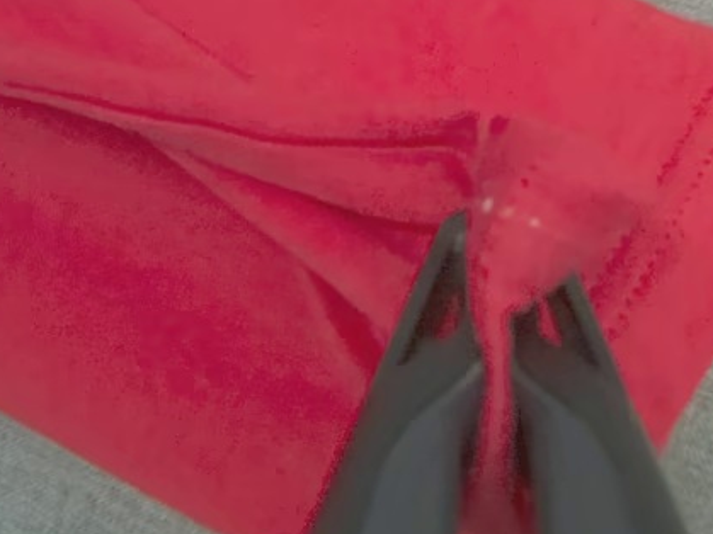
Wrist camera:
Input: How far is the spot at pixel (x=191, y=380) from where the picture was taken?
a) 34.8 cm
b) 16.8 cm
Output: b
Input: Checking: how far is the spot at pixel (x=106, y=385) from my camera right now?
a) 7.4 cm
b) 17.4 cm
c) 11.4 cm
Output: b
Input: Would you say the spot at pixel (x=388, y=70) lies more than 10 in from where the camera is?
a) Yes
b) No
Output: b
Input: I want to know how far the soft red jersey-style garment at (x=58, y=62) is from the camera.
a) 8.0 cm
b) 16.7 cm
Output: b
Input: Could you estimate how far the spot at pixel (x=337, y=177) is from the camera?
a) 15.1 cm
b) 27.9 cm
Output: a
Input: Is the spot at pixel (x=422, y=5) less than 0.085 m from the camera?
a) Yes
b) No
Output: b
